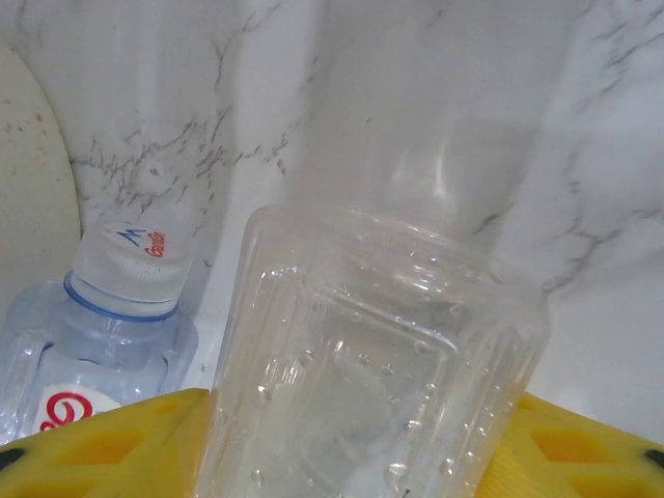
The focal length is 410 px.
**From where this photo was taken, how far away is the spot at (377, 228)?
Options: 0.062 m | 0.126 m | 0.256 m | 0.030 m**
0.126 m

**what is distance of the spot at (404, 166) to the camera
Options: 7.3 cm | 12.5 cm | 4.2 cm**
12.5 cm

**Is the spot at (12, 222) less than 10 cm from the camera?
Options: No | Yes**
No

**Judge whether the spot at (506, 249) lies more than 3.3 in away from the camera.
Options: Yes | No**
Yes

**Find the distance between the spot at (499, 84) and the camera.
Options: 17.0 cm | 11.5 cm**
11.5 cm

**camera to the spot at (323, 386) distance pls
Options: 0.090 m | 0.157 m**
0.090 m

